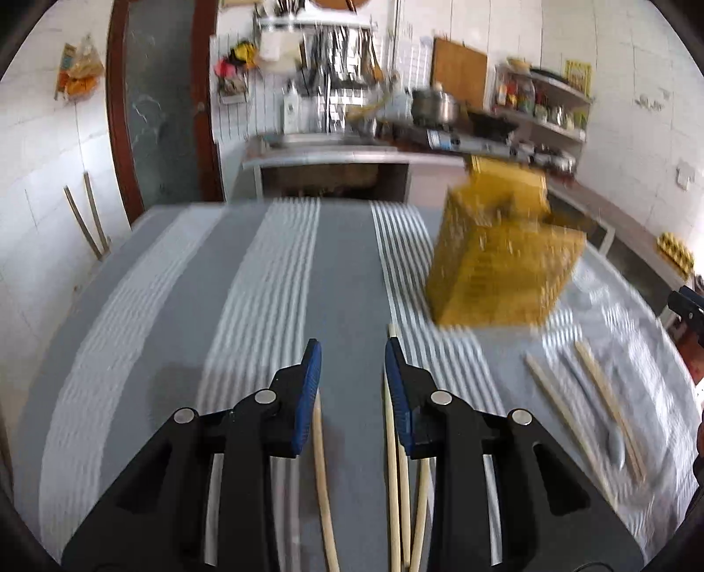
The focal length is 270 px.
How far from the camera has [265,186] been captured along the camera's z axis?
3.218 feet

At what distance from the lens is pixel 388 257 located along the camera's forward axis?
37.3 cm

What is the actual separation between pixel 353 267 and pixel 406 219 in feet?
0.565

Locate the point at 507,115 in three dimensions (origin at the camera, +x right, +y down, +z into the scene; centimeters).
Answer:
(114.6, -121.7, 148.0)

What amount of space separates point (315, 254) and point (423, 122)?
1100mm

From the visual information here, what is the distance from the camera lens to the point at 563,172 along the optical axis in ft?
4.239

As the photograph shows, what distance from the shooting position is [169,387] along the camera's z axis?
0.191m

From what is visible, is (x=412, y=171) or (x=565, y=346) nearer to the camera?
(x=565, y=346)

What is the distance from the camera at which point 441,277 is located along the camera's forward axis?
10.90 inches

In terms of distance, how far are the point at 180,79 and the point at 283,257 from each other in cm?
136.2

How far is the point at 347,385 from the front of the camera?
22.0 cm

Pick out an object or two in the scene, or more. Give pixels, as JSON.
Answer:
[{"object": "grey spoon", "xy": [614, 445]}, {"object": "yellow mesh utensil basket", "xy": [502, 260]}]

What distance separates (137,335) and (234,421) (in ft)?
0.855

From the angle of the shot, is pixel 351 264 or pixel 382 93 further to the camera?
pixel 382 93

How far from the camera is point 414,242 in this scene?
0.409 m

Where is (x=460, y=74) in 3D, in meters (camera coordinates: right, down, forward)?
(0.683, -1.299, 1.236)

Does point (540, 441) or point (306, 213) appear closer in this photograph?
point (540, 441)

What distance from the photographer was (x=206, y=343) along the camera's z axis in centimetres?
23.6
